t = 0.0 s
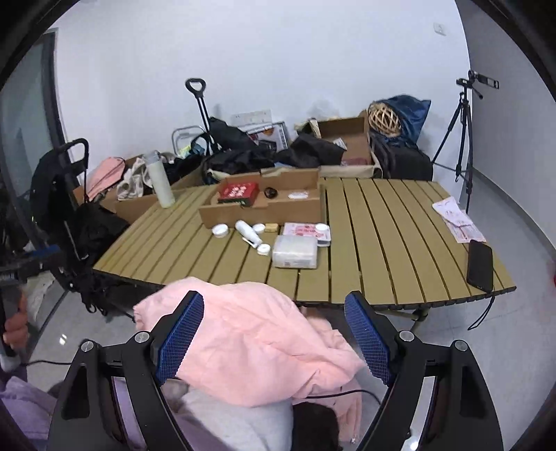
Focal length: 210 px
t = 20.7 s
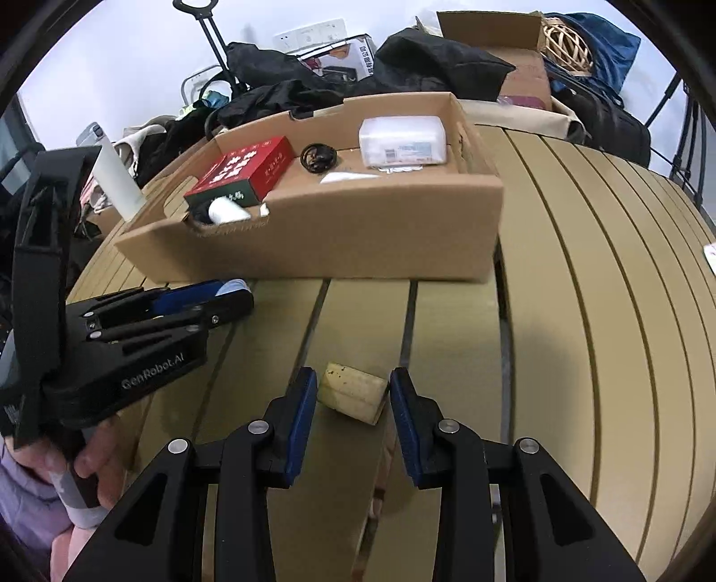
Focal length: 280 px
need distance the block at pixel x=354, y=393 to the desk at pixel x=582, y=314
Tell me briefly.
About 15.0 centimeters.

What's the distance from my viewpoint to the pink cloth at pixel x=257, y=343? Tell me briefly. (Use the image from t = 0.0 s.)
The depth is 21.1 centimeters.

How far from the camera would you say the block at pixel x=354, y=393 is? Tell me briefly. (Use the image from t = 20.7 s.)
11.7 centimeters, roughly.

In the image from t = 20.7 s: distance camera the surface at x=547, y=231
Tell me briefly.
Depth: 17.2 centimeters.

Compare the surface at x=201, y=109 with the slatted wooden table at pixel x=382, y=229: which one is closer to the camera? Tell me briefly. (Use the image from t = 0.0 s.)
The slatted wooden table at pixel x=382, y=229, by the look of it.

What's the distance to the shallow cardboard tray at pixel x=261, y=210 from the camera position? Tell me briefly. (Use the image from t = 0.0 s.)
Looks like 50.6 centimeters.

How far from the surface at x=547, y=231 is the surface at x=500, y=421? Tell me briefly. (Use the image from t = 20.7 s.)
Just about 15.2 centimeters.

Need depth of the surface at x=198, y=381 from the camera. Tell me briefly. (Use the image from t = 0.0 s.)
19.4 centimeters, roughly.

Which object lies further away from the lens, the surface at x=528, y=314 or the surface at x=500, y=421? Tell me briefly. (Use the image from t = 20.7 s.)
Looks like the surface at x=528, y=314.

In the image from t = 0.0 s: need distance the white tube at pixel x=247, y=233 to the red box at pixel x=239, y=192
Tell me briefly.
roughly 21.3 centimeters

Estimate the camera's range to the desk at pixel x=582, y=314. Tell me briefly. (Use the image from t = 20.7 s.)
Somewhere near 13.0 centimeters.

